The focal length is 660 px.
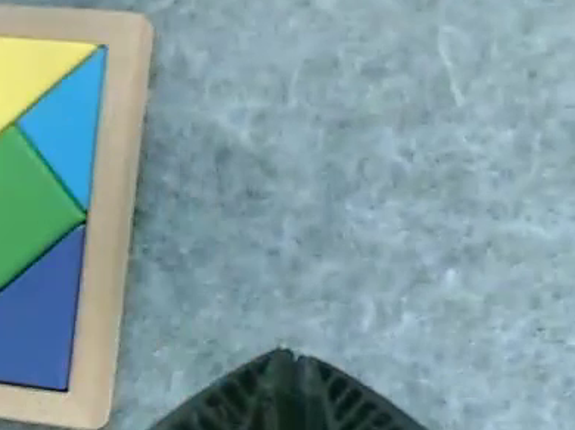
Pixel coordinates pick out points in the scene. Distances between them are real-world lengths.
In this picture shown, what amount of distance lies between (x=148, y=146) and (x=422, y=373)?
0.347ft

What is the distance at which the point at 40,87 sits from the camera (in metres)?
0.203

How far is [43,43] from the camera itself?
8.05 inches

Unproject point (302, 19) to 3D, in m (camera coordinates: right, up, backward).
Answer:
(0.005, 0.058, -0.200)

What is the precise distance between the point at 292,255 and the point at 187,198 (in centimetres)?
3.6

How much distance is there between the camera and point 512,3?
18.9cm

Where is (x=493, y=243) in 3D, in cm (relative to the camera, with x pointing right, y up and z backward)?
(5.8, -0.8, -18.3)

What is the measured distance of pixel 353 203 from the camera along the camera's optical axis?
192 mm

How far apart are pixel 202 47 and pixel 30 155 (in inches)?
2.34

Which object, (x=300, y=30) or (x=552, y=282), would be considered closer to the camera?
(x=552, y=282)

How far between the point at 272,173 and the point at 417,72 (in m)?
0.051

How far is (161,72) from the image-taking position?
20.8cm

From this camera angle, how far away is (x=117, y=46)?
0.659 feet

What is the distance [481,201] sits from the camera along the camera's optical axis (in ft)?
0.607

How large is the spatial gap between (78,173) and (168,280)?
4.0cm

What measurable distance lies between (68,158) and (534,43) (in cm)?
13.8

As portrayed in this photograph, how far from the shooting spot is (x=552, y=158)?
183 millimetres

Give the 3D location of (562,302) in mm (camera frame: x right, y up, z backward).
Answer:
(76, -24, -178)

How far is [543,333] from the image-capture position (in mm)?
179
